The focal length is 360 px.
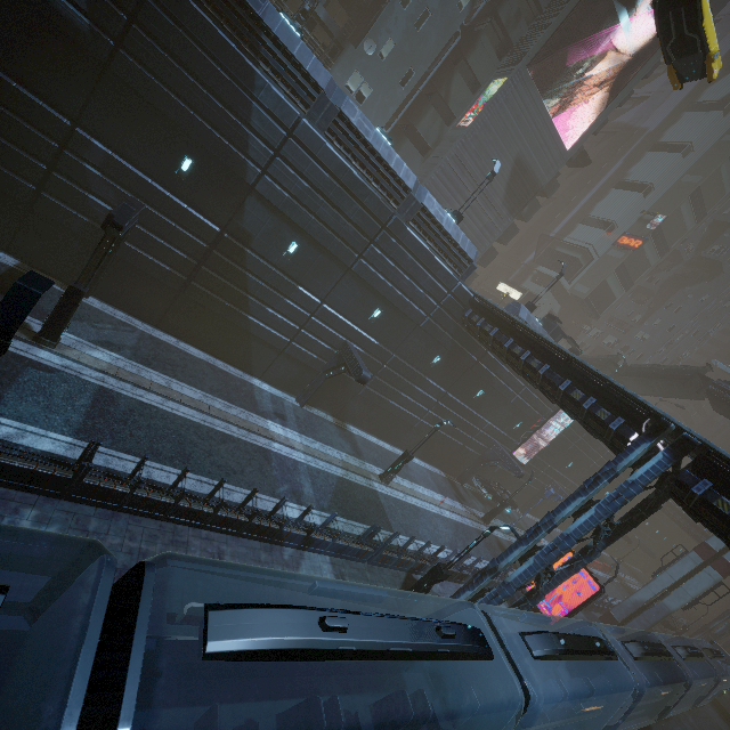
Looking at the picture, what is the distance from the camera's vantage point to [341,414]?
81.8 feet

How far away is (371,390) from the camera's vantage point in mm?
24375

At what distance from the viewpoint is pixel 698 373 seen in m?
33.2

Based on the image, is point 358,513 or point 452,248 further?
point 452,248

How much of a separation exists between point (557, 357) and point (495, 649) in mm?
12498

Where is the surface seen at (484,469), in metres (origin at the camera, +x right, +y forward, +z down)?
(11.05, 33.84, 9.68)

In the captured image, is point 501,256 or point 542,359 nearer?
point 542,359

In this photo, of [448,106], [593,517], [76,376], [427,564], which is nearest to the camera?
[76,376]

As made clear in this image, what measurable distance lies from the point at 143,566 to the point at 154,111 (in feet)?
53.6

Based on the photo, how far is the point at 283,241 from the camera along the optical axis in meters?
17.9

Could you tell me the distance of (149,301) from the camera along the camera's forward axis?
688 inches

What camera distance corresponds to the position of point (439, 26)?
1009 inches

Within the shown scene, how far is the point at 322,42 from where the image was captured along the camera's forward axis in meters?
24.9

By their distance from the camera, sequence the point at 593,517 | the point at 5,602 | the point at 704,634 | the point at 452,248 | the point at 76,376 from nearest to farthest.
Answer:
the point at 5,602, the point at 76,376, the point at 593,517, the point at 452,248, the point at 704,634

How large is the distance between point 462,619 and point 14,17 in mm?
22475

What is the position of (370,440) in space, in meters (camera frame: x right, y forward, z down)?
(0.36, 25.86, 5.37)

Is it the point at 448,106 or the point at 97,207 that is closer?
the point at 97,207

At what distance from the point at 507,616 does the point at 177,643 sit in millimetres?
15583

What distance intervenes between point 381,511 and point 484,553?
9.83 metres

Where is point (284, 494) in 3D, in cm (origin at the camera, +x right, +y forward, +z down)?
(-333, 1509, 535)

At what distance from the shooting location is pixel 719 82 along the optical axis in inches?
1833

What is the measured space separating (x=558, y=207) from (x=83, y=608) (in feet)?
221

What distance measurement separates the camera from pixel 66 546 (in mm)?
8430
